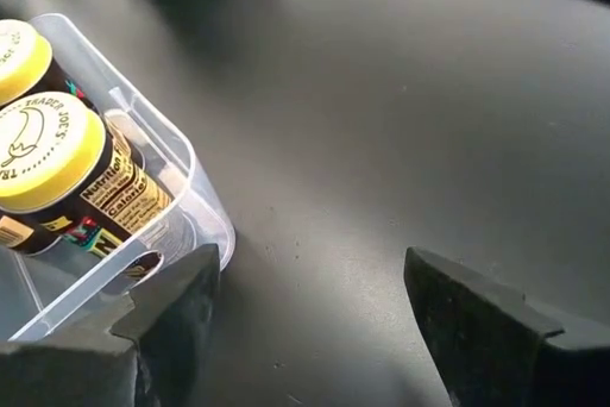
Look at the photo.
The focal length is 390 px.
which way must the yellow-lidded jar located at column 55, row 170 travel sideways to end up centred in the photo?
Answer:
right
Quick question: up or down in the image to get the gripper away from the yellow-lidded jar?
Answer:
down
